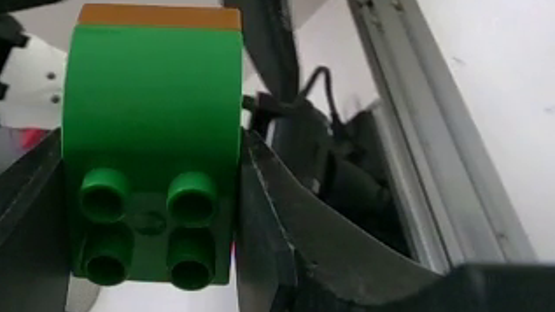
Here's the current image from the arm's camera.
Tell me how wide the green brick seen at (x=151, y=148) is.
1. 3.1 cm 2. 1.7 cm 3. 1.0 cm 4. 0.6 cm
1.
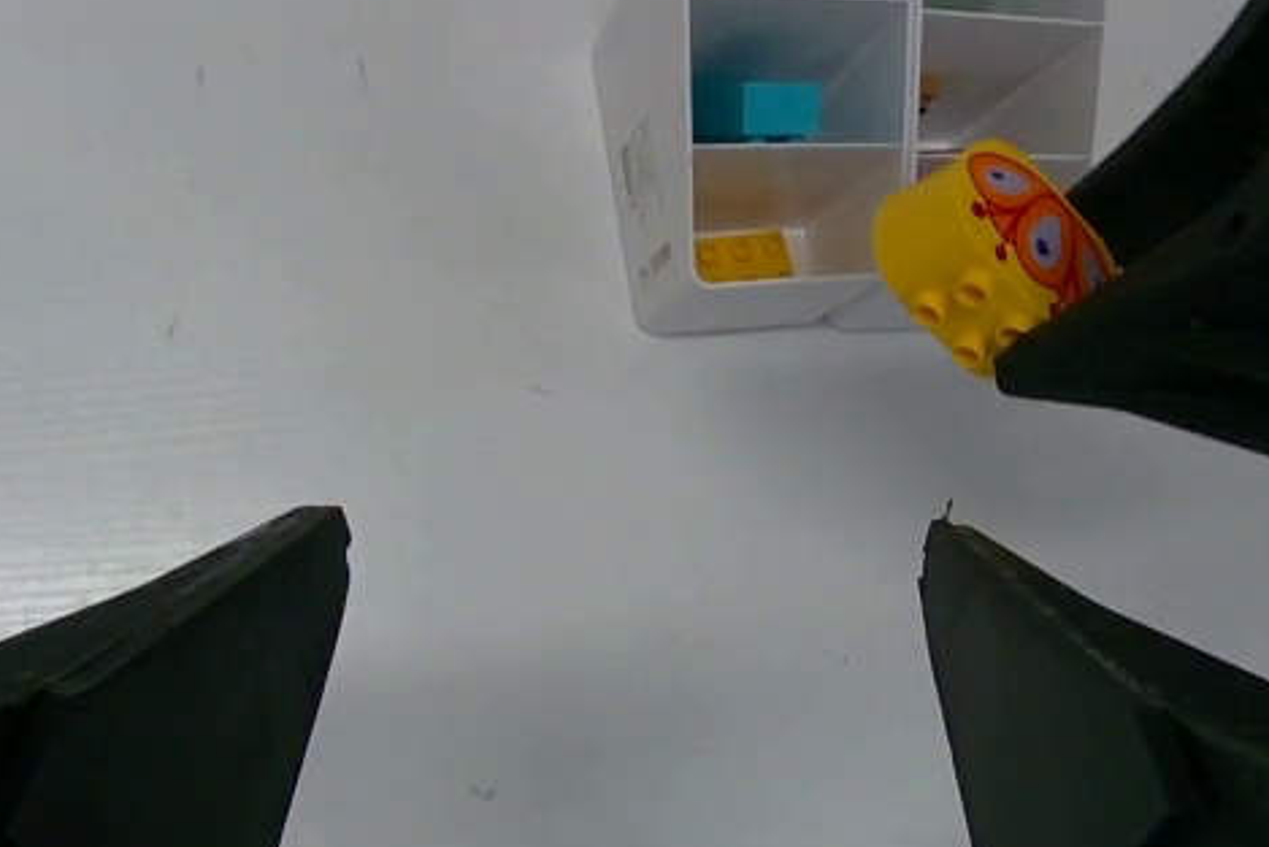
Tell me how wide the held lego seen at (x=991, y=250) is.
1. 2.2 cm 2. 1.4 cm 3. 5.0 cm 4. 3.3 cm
3.
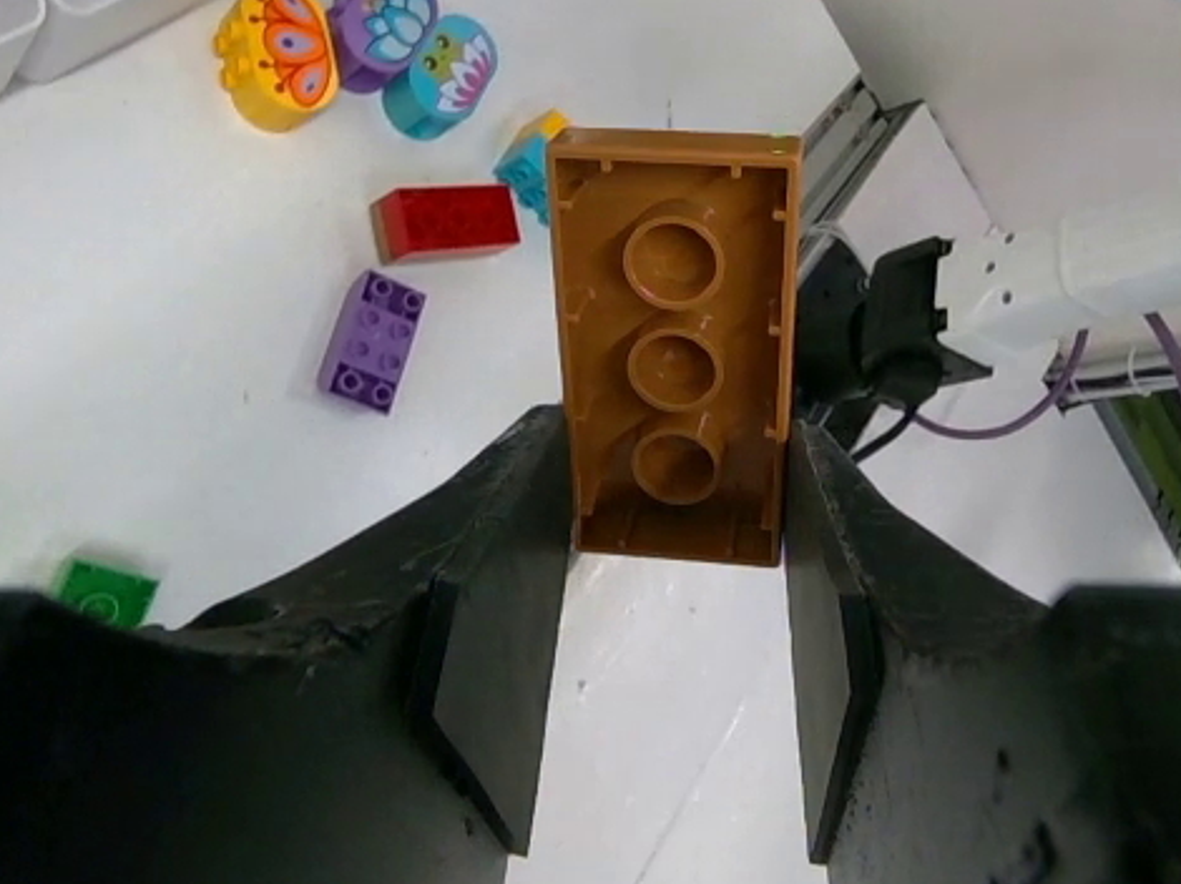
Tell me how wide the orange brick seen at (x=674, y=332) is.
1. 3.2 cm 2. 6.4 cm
1.
